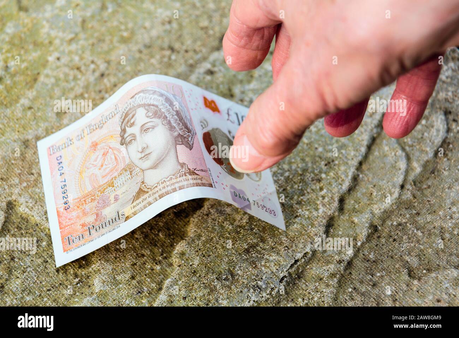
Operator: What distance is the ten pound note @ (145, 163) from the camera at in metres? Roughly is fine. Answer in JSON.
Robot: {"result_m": 0.29}
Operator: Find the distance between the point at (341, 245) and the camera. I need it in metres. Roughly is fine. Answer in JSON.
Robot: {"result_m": 0.30}
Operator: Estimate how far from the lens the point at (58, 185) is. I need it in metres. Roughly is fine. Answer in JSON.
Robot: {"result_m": 0.31}
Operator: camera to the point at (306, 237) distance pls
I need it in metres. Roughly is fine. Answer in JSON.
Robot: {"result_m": 0.30}
